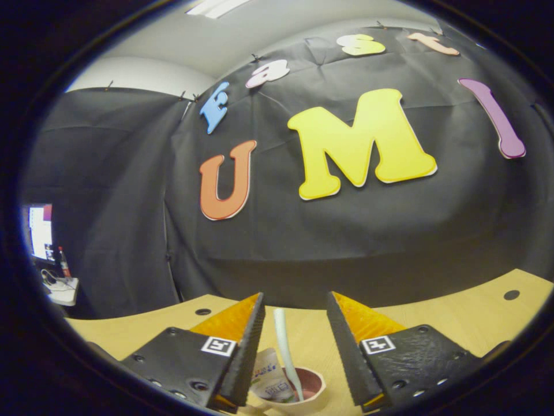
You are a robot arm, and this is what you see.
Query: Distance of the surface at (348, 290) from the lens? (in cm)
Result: About 40.2 cm.
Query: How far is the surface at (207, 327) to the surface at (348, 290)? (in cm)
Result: About 41.6 cm.
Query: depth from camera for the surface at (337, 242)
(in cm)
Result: About 42.4 cm.
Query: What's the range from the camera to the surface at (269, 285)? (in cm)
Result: About 50.8 cm.
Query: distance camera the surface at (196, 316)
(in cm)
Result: About 43.4 cm.
